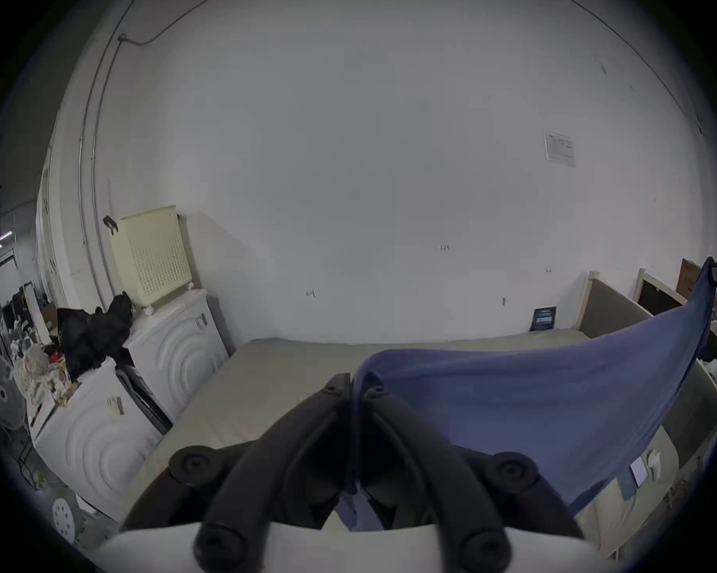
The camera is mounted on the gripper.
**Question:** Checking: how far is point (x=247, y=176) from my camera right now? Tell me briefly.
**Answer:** That's 87.9 cm.

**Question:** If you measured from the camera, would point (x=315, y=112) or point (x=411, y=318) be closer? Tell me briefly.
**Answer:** point (x=315, y=112)

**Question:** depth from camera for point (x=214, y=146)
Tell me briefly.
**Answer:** Its depth is about 82.0 cm.

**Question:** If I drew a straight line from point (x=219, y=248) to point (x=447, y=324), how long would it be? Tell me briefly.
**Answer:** roughly 125.7 cm

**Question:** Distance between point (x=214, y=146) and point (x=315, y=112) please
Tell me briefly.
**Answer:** It's about 55.5 cm.

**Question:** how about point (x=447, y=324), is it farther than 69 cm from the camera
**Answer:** Yes.

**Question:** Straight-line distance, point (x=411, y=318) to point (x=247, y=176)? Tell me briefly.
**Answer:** Roughly 104.1 cm.

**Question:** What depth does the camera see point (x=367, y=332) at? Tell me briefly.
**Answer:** 110.8 cm or so.

